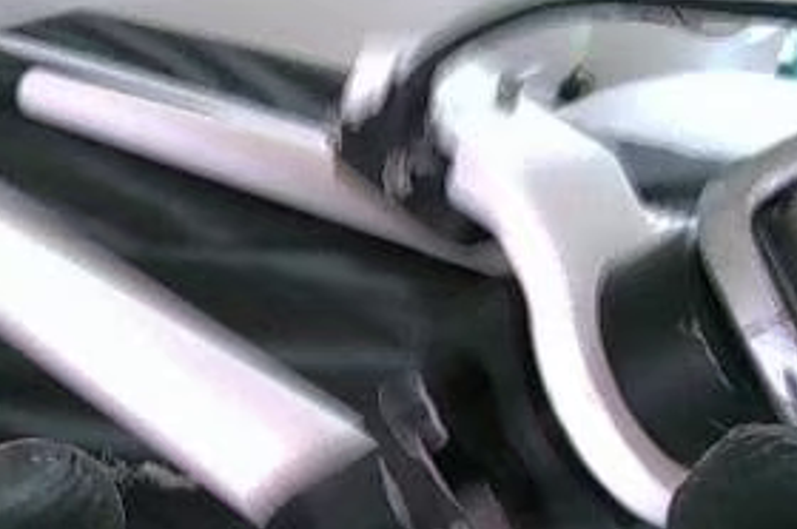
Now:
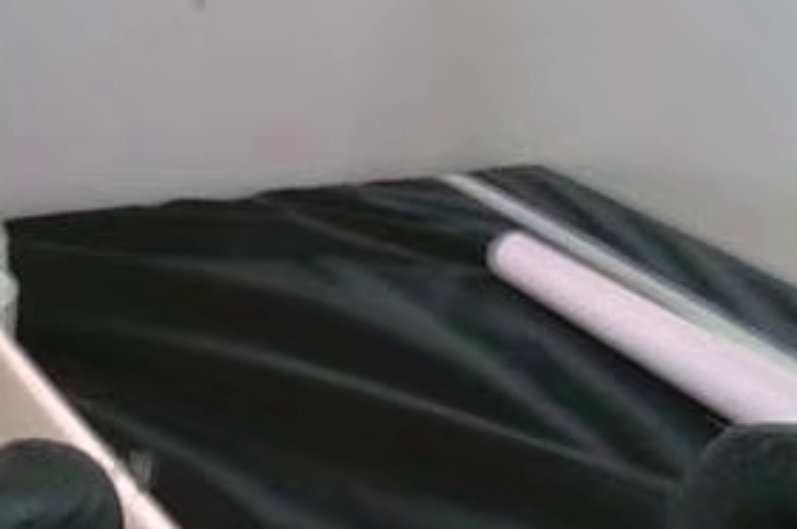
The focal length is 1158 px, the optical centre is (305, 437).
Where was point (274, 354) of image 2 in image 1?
out of view
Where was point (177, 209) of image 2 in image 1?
out of view
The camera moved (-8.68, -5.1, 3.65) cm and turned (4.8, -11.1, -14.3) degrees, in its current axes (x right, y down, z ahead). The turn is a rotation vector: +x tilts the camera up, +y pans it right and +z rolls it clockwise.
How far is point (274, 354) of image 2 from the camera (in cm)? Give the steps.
Match in image 1: out of view, so can't triangulate
Depth ≈ 50.3 cm
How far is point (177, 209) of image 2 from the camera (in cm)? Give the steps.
Match in image 1: out of view, so can't triangulate
Depth ≈ 61.3 cm
